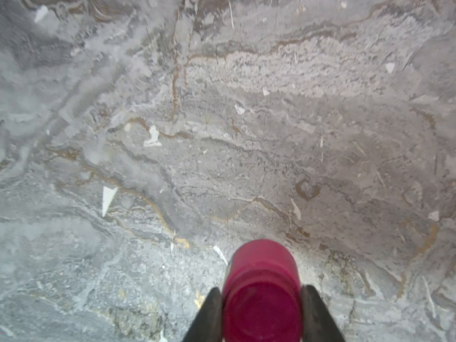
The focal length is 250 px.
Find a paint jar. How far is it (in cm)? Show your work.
Position in the image: (262, 309)
Opposite edges: (223, 306), (300, 304)
Size in the image = sqrt((300 - 223)**2 + (306 - 304)**2) = 77 px
Actual size ~ 2.5 cm
Depth = focal length * actual size / size in the image = 250 * 2.5 / 77 = 8.1 cm
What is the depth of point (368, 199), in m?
0.15
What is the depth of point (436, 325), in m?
0.15
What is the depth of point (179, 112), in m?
0.17
